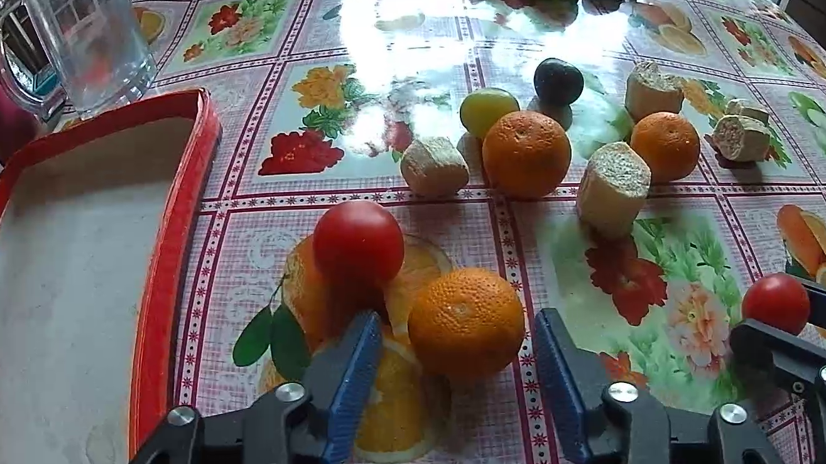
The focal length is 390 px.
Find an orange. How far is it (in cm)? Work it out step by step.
Position in the image: (466, 323)
Edges: (408, 329), (524, 319)
Size in pixels = √((524 - 408)² + (329 - 319)²) = 116 px
Physical size ≈ 3.3 cm
Depth = focal length × physical size / size in pixels = 390 × 3.3 / 116 = 11.1 cm
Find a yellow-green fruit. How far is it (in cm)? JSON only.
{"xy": [489, 109], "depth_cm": 16.6}
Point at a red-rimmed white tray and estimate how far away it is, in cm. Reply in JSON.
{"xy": [177, 208], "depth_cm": 12.1}
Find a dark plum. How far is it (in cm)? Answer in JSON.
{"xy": [558, 81], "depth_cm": 18.9}
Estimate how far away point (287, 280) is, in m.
0.136
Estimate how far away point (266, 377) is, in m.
0.114
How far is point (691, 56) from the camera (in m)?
0.257
